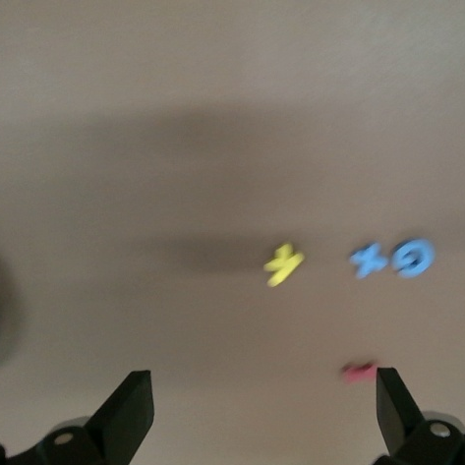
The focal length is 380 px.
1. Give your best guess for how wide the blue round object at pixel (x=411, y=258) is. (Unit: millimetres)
38 millimeters
